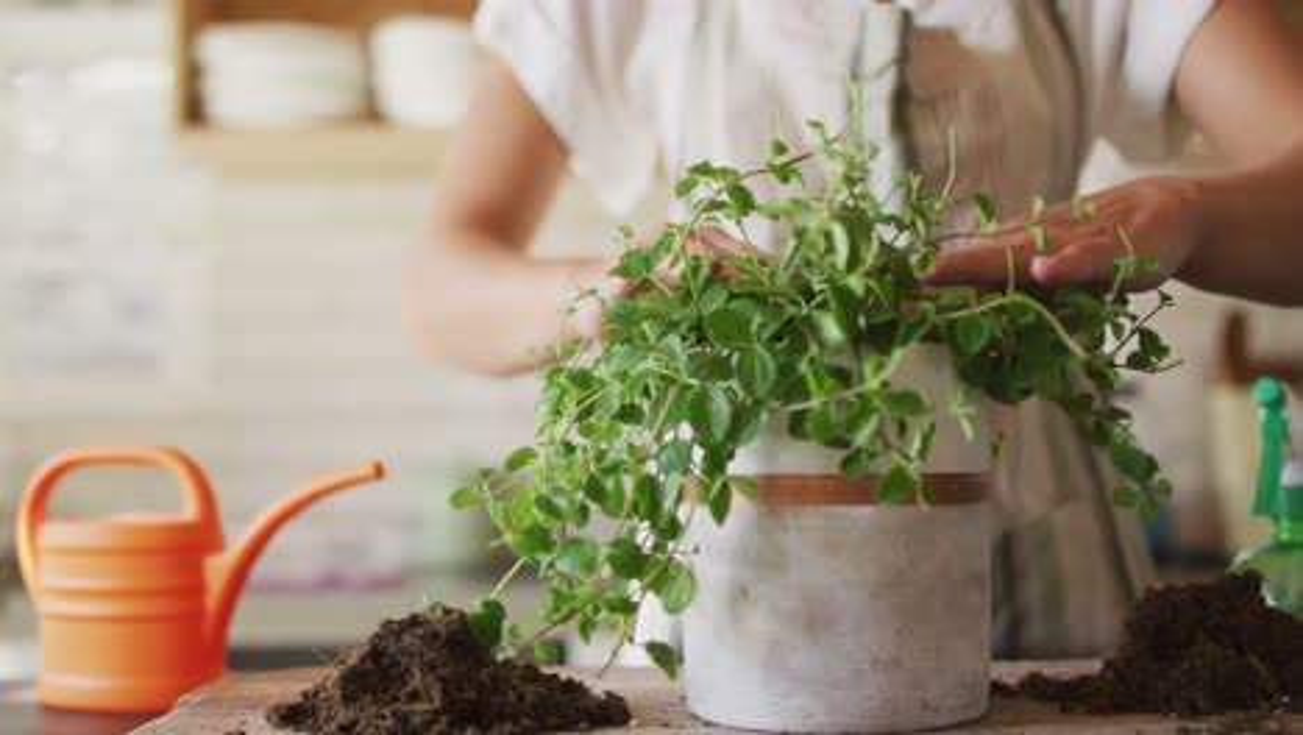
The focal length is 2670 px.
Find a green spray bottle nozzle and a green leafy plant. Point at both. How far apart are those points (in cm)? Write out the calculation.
Green spray bottle nozzle: at (1270, 446), depth ~ 173.6 cm
Green leafy plant: at (792, 374), depth ~ 142.6 cm
Difference across the image ~ 33.1 cm
Depth difference = 173.6 - 142.6 = 31.0 cm
Total distance = sqrt(difference across the image**2 + depth difference**2) = sqrt(33.1**2 + 31.0**2) = 45.3 cm
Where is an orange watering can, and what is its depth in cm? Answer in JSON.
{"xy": [140, 583], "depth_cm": 179.8}
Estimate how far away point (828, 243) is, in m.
1.427
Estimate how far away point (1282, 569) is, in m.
1.716
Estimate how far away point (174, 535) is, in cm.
181.7
